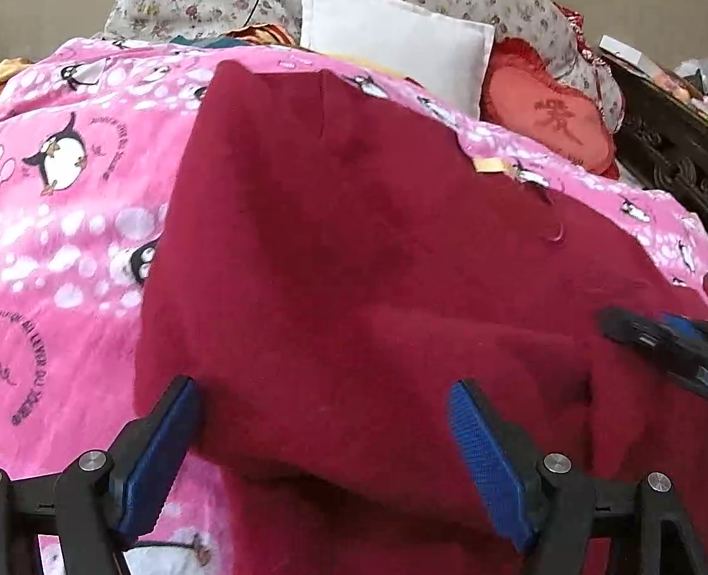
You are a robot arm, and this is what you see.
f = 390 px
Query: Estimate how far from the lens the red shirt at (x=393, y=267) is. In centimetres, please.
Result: 17.2 cm.
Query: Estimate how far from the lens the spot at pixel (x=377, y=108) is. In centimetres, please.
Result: 23.6 cm.
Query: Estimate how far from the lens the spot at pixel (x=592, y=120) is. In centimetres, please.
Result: 76.3 cm.
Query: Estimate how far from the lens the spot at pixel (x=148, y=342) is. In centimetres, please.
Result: 12.2 cm.
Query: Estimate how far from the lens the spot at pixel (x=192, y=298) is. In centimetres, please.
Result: 12.4 cm.
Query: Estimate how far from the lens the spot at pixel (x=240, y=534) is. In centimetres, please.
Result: 10.9 cm.
